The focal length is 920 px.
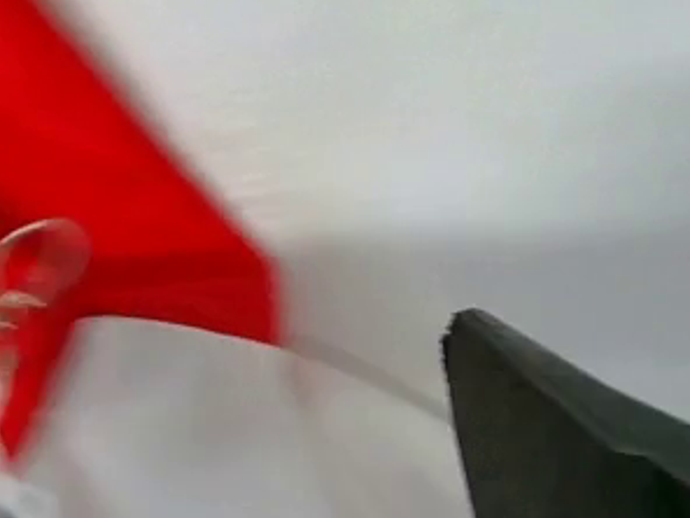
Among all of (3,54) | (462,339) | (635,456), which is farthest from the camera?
(3,54)

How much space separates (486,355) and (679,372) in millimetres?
142

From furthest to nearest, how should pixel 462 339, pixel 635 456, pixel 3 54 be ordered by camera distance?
pixel 3 54 → pixel 462 339 → pixel 635 456

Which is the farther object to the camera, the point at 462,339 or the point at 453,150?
the point at 453,150

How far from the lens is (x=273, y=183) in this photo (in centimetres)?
26.3

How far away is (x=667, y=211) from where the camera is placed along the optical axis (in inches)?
10.06

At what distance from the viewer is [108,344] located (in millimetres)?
254

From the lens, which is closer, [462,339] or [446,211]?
[462,339]

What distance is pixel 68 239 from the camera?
0.244 meters

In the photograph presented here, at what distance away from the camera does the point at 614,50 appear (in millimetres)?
257

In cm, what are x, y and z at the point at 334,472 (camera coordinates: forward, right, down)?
(26.0, -0.3, 5.9)

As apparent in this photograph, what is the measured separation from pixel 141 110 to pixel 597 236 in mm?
134

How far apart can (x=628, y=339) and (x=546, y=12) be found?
91 mm

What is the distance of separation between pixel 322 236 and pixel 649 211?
0.288 ft

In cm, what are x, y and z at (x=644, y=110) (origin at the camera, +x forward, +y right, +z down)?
(25.7, 8.0, -4.0)

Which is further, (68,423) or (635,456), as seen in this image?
(68,423)

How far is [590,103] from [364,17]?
2.63 inches

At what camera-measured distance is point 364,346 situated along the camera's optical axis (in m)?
0.260

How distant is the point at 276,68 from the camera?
0.264 meters

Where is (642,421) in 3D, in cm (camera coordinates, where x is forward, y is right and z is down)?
(10.2, 3.1, 1.7)

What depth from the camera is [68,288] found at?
247mm

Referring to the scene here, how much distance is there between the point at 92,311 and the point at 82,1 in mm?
96

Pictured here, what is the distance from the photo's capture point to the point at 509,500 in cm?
12.2
